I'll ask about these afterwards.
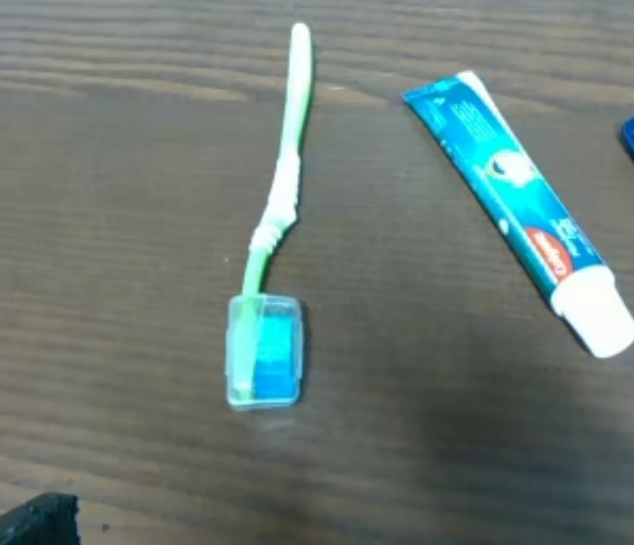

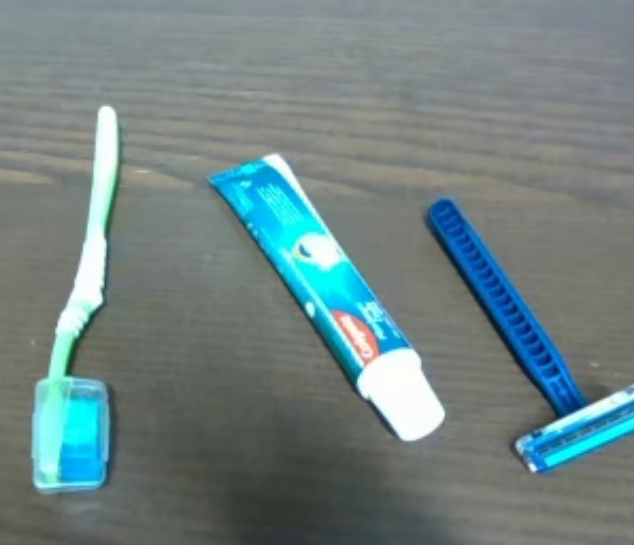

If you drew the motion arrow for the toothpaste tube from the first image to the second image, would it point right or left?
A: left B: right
A
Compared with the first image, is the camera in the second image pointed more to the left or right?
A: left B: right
B
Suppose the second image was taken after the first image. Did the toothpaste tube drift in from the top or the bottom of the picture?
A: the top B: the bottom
A
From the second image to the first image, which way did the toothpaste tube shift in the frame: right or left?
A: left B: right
B
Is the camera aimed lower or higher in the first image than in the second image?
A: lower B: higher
A
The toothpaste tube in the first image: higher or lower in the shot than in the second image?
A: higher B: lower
A
